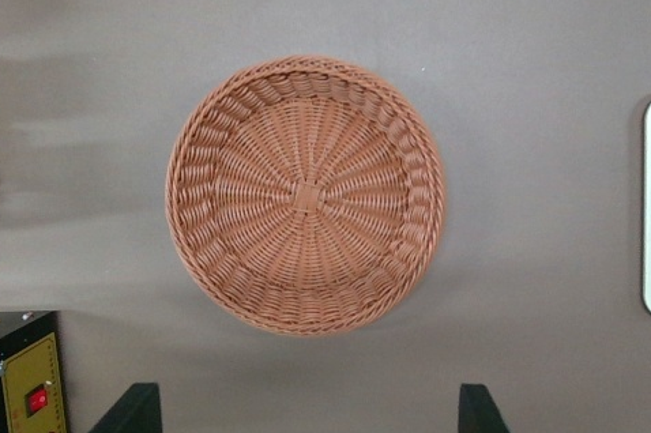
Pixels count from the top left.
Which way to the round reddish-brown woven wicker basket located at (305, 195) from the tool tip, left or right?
left
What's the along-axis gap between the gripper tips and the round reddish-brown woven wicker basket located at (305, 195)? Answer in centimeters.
about 43.8 cm
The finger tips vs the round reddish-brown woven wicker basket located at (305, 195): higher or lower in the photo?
lower
